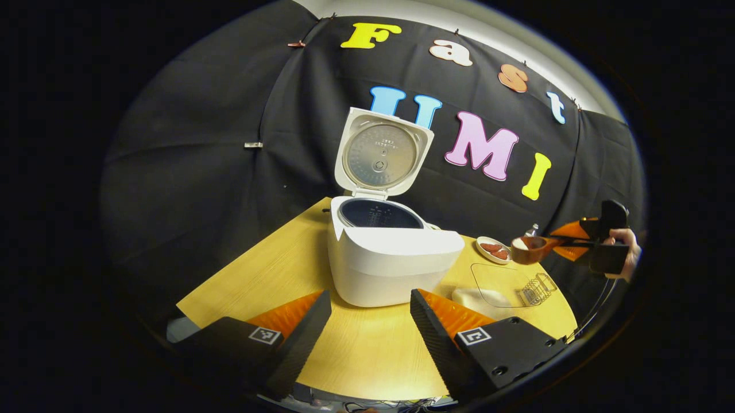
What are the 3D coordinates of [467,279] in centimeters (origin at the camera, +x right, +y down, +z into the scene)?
(29.9, 23.7, 47.2)

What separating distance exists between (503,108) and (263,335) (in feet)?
3.667

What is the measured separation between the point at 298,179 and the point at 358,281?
730mm

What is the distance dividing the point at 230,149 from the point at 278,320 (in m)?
0.821

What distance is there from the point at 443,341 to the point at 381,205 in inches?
18.16

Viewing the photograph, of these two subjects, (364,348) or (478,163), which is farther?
(478,163)

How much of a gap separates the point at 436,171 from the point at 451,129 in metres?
0.239

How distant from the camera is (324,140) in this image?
771 mm

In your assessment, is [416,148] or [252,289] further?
[416,148]

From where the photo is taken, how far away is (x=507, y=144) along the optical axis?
25.87 inches

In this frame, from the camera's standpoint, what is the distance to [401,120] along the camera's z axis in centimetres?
39.6

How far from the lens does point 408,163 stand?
0.495 metres

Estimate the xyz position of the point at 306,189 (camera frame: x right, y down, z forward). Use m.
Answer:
(-0.317, -0.126, 0.875)

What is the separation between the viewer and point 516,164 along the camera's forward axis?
26.93 inches

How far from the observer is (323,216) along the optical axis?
2.197ft

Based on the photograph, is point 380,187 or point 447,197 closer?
point 380,187

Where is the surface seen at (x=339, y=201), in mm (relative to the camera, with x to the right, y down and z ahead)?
(-78, -29, 456)

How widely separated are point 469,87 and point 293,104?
2.844 ft

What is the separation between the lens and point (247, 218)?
80.7 centimetres

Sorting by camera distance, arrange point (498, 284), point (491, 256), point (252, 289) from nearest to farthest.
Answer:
1. point (252, 289)
2. point (498, 284)
3. point (491, 256)

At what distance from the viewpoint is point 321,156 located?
2.652 ft

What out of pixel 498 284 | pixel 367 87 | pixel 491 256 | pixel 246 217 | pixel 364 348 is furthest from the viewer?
pixel 246 217

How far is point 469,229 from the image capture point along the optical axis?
0.855 m
